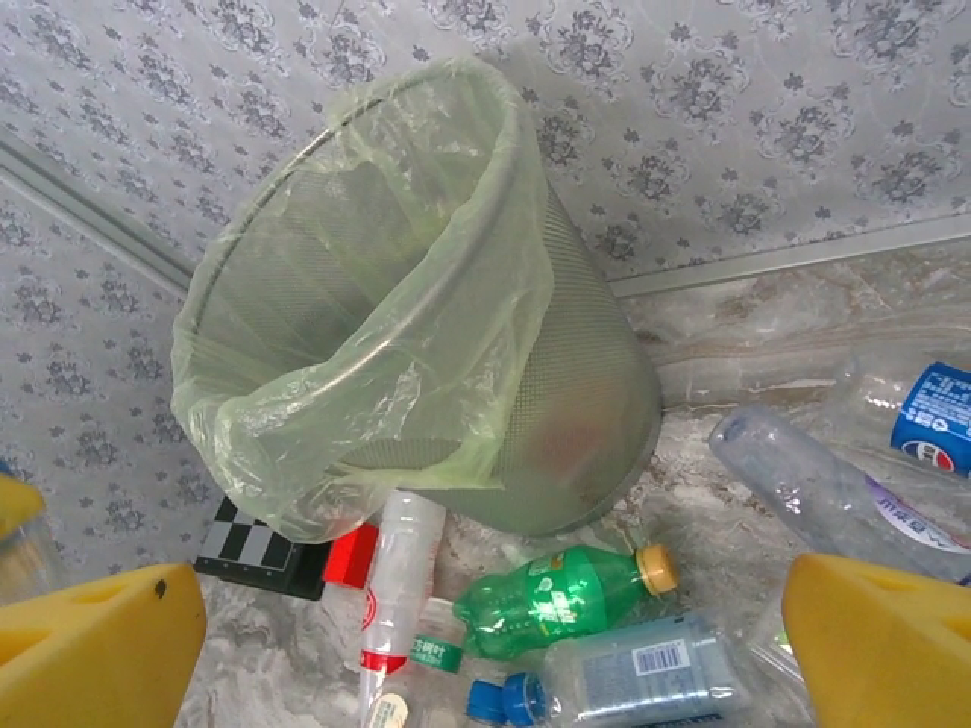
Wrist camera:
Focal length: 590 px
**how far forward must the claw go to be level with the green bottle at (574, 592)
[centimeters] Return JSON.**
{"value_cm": 22.1}

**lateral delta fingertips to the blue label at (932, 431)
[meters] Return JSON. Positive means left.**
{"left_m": -0.252}

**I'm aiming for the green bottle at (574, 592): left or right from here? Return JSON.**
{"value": "right"}

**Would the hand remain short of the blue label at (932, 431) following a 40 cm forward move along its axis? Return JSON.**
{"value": false}

